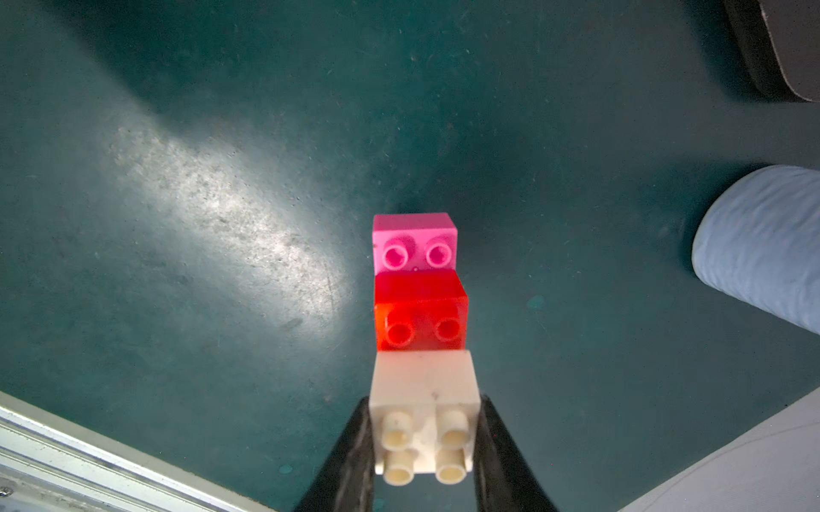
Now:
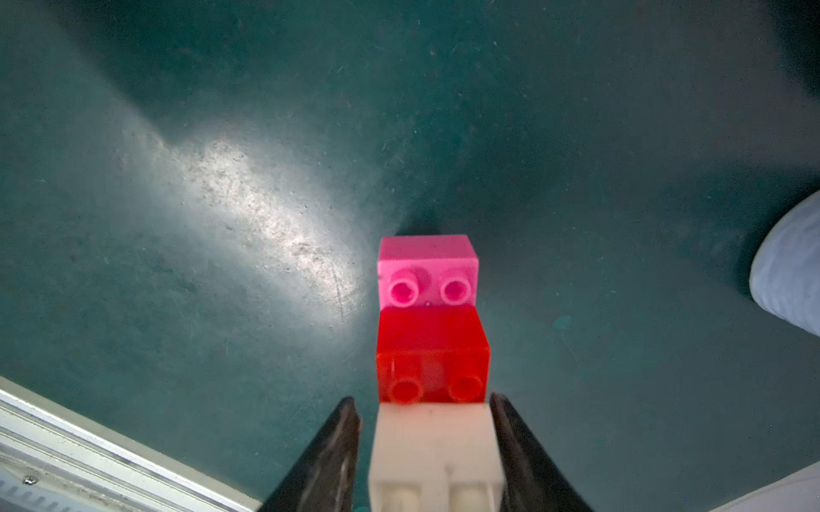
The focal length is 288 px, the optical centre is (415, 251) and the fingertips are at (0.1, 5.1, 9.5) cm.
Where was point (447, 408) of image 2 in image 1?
[434, 353]
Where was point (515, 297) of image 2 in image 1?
[492, 281]
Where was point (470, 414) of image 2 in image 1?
[453, 355]
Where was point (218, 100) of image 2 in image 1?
[214, 99]
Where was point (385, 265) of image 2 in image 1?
[379, 235]
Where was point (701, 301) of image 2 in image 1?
[653, 279]
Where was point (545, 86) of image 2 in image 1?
[511, 88]
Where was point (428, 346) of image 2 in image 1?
[417, 298]
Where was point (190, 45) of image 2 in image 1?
[188, 48]
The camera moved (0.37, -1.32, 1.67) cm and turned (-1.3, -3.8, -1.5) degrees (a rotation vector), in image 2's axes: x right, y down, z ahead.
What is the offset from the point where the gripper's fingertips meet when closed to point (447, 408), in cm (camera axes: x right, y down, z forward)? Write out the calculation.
In image 1: (434, 353)
Lens distortion: small
With the camera's turn undone = (434, 353) rotated by (1.3, 3.8, 1.5) degrees = (450, 347)
Disparity in y = 347 - 408 = -61 px
Pixels from centre = 347 - 251 = 96 px
Depth = (focal length · move down - pixels from centre · move ahead) / disparity = (288 · (-1.32) - 96 · 1.67) / (-61) = (-380.16 - 160.32) / (-61) = -540.48 / (-61) = 8.9 cm
Right of the camera ≈ 1.0 cm
Down from the camera ≈ 4.5 cm
Offset = (right, down, depth) - fingertips = (1.0, 4.5, 8.9) - (0.1, 5.1, 9.5) = (0.9, -0.6, -0.6) cm
Would the fingertips close on that exact spot? yes
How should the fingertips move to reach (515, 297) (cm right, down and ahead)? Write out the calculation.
In image 1: (492, 281)
Lens distortion: small
With the camera's turn undone = (492, 281) rotated by (1.3, 3.8, 1.5) degrees = (512, 277)
Disparity in y = 277 - 297 = -20 px
Pixels from centre = 277 - 251 = 26 px
Depth = (focal length · move down - pixels from centre · move ahead) / disparity = (288 · (-1.32) - 26 · 1.67) / (-20) = (-380.16 - 43.42) / (-20) = -423.58 / (-20) = 21.2 cm
Right of the camera ≈ 7.3 cm
Down from the camera ≈ 3.2 cm
Offset = (right, down, depth) - fingertips = (7.3, 3.2, 21.2) - (0.1, 5.1, 9.5) = (7.2, -1.9, 11.7) cm
Would the fingertips close on that exact spot? no
